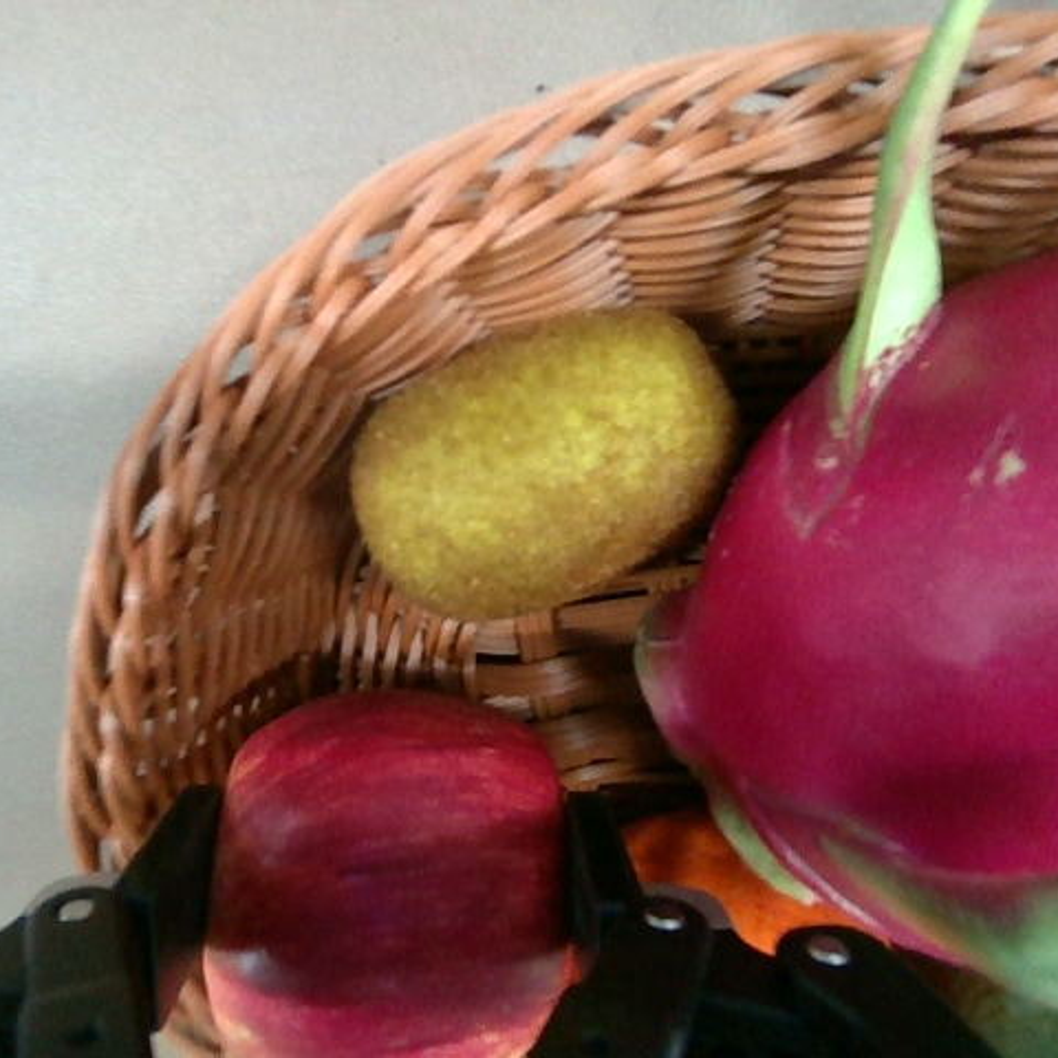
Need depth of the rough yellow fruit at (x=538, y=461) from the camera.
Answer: 13.5 cm
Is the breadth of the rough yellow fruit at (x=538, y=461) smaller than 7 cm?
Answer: Yes
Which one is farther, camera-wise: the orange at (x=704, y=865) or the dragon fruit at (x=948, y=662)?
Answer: The orange
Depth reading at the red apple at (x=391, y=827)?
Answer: 13.5 cm
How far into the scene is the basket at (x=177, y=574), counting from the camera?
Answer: 14.7 cm
